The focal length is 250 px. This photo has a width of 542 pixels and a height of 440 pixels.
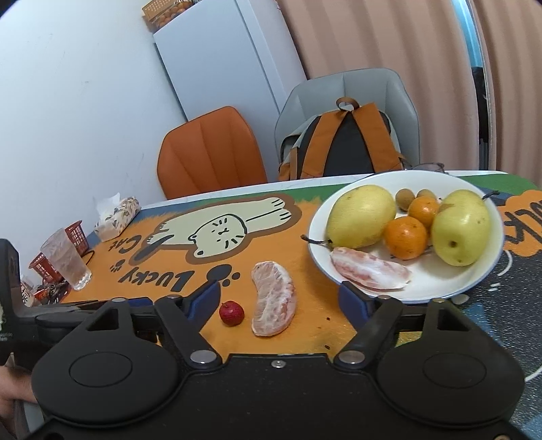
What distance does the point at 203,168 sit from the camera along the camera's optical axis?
108.3 cm

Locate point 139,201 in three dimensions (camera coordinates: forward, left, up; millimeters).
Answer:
(956, 588, 93)

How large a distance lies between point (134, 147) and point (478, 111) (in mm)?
1789

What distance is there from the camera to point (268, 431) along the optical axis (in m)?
0.035

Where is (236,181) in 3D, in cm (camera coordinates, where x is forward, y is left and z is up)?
(109.2, 18.6, 18.4)

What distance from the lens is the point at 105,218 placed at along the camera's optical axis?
568 millimetres

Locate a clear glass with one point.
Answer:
[66,259]

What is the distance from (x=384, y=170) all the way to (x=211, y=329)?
0.508m

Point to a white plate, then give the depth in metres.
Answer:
(440, 288), 0.181 metres

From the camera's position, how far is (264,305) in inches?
9.20

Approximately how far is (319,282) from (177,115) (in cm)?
119.5

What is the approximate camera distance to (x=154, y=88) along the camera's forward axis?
98.4 centimetres

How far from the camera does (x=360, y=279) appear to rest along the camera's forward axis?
0.668 ft

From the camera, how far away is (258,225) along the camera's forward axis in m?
0.388

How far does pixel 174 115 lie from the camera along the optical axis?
1107 mm

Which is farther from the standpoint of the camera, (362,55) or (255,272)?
(362,55)

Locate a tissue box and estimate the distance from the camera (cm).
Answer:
[117, 218], 57.5 cm

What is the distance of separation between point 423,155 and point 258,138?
0.944 m

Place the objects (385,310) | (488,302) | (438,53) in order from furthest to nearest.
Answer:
(438,53)
(488,302)
(385,310)

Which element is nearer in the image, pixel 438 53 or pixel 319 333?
pixel 319 333
